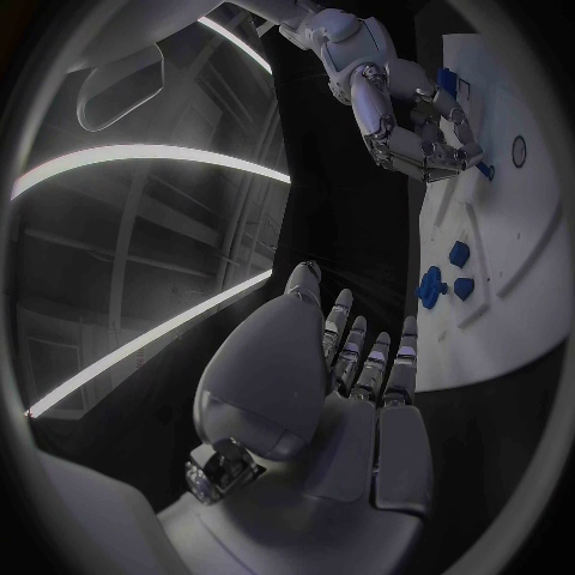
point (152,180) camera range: 1.4 meters
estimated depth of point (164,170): 1.5 meters
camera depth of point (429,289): 0.2 meters
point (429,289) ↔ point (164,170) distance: 2.5 meters
